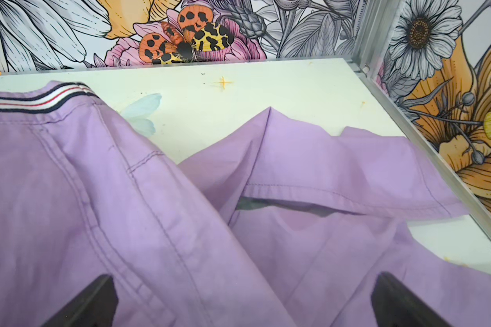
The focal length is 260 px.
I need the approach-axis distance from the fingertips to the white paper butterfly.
Approx. 252mm.

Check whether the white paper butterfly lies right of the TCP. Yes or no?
No.

